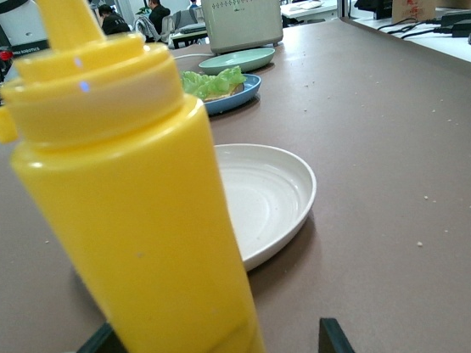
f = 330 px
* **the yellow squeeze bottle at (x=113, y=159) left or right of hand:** left
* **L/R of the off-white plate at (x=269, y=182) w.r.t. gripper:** right
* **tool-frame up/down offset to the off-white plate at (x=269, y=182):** up by 6.4 centimeters
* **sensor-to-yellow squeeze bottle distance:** 6.3 centimeters
